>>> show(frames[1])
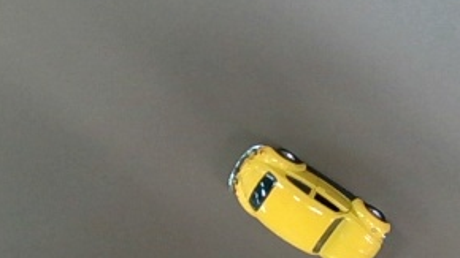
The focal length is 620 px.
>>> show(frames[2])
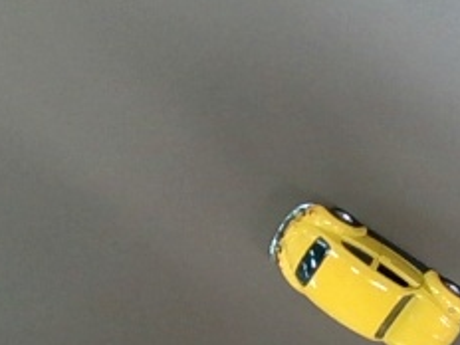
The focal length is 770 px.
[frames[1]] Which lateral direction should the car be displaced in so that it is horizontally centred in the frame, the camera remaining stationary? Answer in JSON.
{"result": "left"}
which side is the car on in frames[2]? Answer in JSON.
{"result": "right"}
